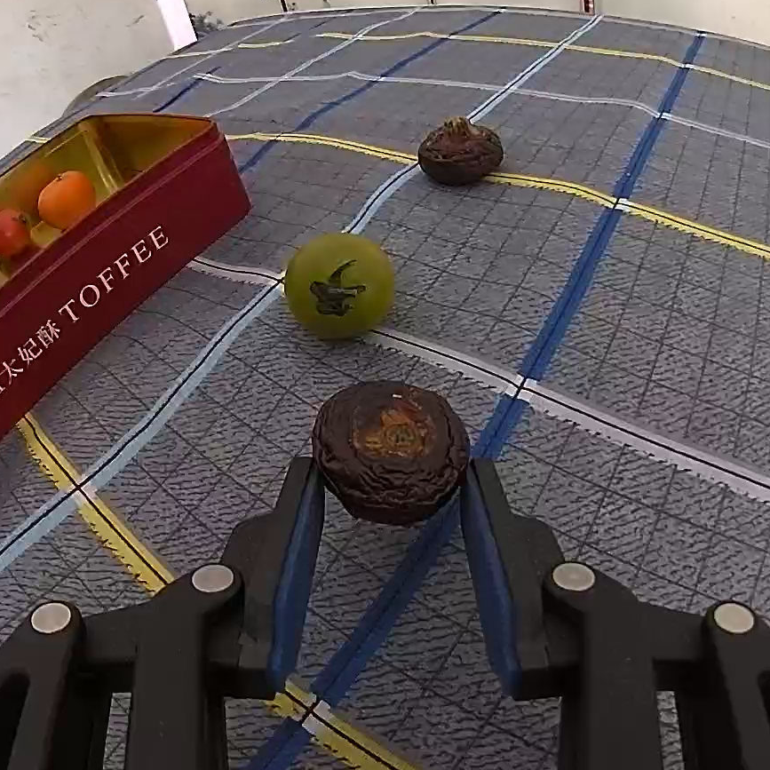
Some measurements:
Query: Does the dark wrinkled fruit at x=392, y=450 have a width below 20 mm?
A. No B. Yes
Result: A. No
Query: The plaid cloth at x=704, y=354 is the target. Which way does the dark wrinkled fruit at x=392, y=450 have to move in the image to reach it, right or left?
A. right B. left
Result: A. right
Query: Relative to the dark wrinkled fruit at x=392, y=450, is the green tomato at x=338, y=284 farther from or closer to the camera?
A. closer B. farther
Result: B. farther
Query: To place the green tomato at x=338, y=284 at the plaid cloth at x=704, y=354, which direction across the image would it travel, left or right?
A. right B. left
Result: A. right
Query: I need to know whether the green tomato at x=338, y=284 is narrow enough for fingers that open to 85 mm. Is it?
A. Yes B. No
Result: A. Yes
